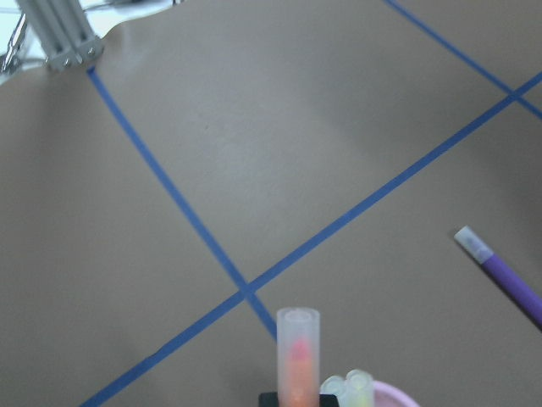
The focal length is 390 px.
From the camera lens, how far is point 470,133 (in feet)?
1.476

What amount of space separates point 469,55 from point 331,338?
0.404 m

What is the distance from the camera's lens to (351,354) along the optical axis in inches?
13.46

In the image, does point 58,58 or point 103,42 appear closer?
point 58,58

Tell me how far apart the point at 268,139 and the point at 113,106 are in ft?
0.644

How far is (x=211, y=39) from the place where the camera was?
0.530 metres

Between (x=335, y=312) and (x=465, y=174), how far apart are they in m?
0.211

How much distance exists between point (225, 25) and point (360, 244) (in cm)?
35.9

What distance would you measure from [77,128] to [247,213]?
0.770 ft

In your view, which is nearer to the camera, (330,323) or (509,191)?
(330,323)

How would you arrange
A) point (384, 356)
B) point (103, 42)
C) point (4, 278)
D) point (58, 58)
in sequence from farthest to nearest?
point (103, 42), point (58, 58), point (4, 278), point (384, 356)

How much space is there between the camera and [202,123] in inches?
18.32

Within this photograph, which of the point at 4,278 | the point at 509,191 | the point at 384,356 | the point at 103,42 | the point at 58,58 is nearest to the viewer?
the point at 384,356

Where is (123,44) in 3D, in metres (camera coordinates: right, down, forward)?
(-0.199, -0.216, 0.528)

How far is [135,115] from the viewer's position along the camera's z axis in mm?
473

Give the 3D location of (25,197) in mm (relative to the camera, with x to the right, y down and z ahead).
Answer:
(-265, -8, 423)

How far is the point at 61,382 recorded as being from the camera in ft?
1.105

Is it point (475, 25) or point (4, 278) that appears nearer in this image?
point (4, 278)

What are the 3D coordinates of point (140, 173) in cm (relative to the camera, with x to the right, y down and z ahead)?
(-14.4, -3.5, 43.4)

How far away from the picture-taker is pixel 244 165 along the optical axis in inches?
17.19

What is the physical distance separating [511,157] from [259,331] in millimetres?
333

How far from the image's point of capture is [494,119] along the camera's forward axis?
0.459 meters

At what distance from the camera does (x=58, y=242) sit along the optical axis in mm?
398
